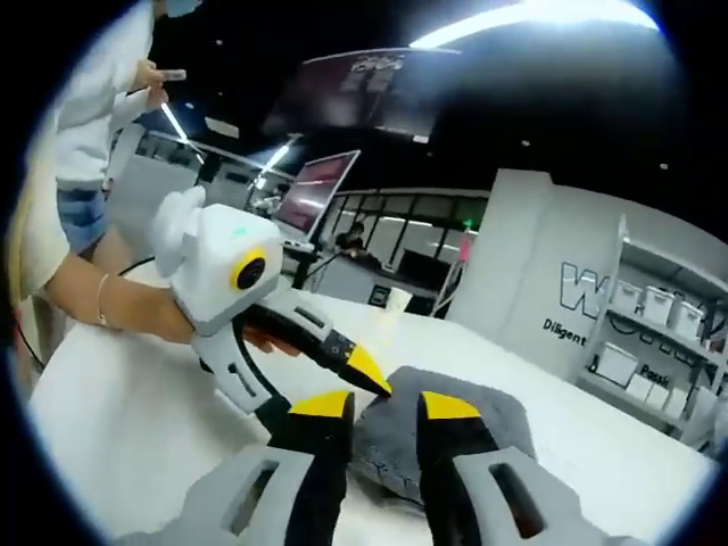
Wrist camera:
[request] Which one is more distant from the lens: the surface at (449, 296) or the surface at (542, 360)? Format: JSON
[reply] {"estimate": "surface at (449, 296)"}
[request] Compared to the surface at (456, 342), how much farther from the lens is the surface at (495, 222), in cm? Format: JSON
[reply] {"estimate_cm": 182}
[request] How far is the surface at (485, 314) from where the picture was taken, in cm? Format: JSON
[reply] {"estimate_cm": 245}
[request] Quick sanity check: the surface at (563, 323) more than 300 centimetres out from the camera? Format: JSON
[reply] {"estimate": false}
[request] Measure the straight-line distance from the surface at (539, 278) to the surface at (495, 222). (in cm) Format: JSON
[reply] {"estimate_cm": 84}
